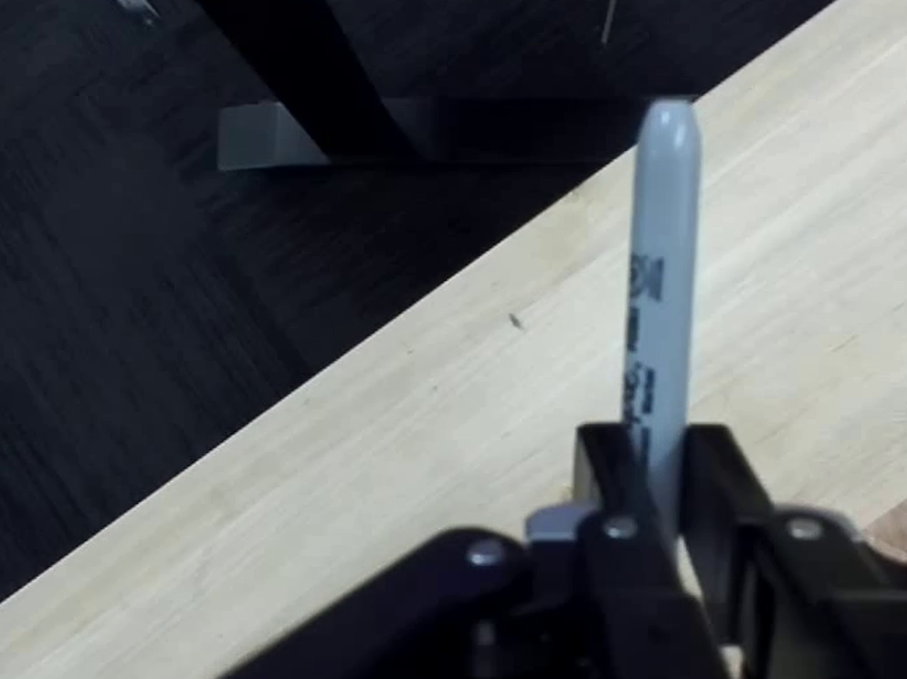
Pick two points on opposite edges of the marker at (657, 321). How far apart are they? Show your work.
Physical size: about 1.1 cm
Edges: (627, 320), (692, 324)
Size in the image = sqrt((692 - 627)^2 + (324 - 320)^2) = 65 px
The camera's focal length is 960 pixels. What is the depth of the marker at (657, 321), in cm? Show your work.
Depth = focal length * physical size / size in the image = 960 * 1.1 / 65 = 16.2 cm
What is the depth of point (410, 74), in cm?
126.7
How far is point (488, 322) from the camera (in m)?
0.340
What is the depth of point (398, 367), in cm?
34.2
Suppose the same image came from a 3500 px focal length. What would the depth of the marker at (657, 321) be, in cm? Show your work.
Depth = focal length * physical size / size in the image = 3500 * 1.1 / 65 = 59.2 cm
